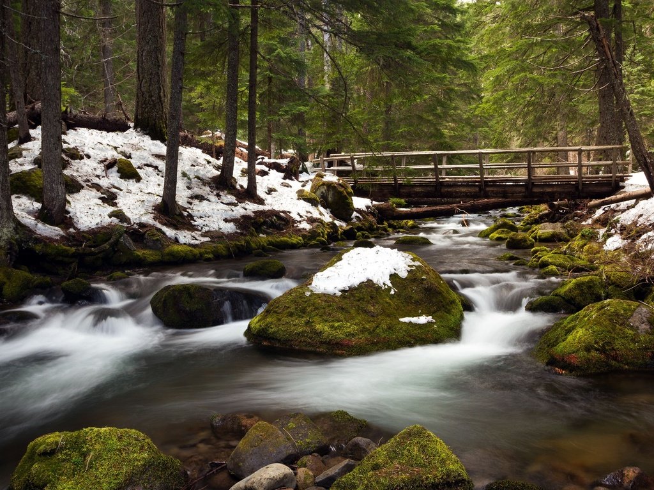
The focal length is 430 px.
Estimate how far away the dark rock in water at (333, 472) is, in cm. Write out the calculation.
Endpoints: (318, 486), (352, 459)
True size: about 28.6 cm
Size in pixels = sqrt((352 - 318)^2 + (486 - 459)^2) = 43 px
Depth = focal length * true size / size in pixels = 430 * 28.6 / 43 = 286.0 cm
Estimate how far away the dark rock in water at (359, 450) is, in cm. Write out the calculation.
Endpoints: (345, 448), (376, 448)
True size: about 24.5 cm
Size in pixels = 376 - 345 = 31 px
Depth = focal length * true size / size in pixels = 430 * 24.5 / 31 = 339.8 cm
